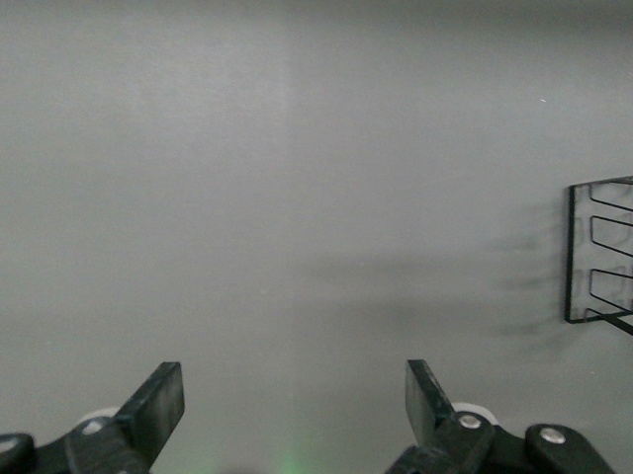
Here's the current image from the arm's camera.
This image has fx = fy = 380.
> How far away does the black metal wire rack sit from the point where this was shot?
60.4 centimetres
